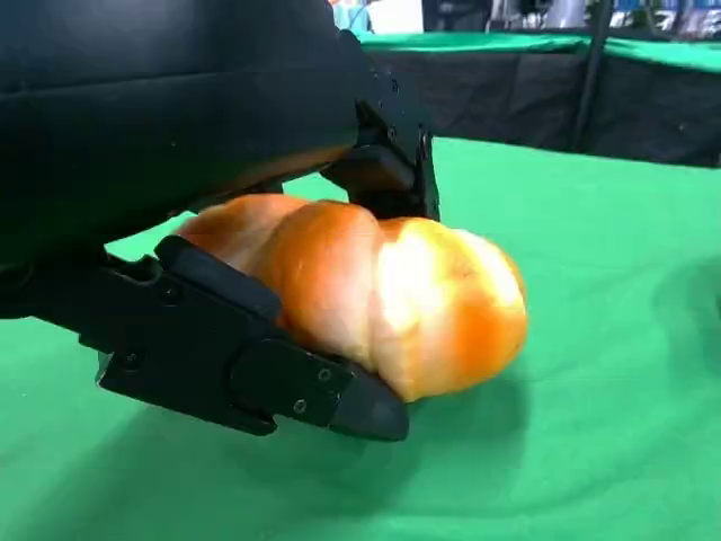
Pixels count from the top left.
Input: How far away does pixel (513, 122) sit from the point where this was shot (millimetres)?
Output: Roughly 836 mm.
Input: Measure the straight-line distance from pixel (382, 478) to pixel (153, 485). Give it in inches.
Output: Roughly 2.4 in.
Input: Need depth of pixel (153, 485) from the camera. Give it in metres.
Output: Roughly 0.115 m.
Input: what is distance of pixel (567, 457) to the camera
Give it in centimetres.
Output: Roughly 12.2 cm.
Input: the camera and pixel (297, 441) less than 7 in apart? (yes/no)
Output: Yes.
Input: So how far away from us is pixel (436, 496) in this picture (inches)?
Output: Roughly 4.4 in.
